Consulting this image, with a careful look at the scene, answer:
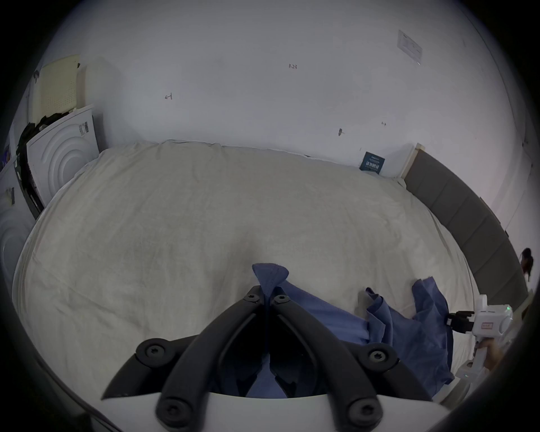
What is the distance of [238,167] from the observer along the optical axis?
567 mm

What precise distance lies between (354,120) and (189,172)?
2.900 feet

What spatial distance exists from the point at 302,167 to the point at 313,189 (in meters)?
0.178

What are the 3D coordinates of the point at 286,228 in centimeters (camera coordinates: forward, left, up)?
(37.8, -3.8, -2.8)

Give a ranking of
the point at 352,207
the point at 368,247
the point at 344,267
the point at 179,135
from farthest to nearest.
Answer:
the point at 179,135 → the point at 352,207 → the point at 368,247 → the point at 344,267

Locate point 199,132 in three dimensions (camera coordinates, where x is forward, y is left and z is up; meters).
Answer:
(0.761, 0.395, 0.475)

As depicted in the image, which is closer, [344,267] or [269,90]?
[344,267]

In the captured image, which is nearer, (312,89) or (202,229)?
(202,229)

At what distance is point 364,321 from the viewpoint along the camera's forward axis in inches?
8.26

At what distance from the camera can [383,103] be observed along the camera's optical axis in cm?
61.9

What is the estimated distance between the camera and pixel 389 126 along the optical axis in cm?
71.3

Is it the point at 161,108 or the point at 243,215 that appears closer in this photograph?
the point at 243,215

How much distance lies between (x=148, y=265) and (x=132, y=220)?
5.93 inches

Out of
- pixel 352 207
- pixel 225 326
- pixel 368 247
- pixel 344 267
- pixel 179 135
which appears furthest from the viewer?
pixel 179 135

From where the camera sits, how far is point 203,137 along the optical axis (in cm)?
78.2

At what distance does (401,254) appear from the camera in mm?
372

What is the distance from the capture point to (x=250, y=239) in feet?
1.095

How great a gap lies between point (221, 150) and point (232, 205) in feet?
1.308

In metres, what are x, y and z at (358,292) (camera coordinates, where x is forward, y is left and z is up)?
(0.278, -0.183, -0.158)

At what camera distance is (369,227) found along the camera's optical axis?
437mm

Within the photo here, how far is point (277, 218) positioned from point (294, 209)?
0.224 ft

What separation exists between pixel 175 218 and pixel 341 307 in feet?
1.314

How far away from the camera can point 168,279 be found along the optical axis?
0.231 m
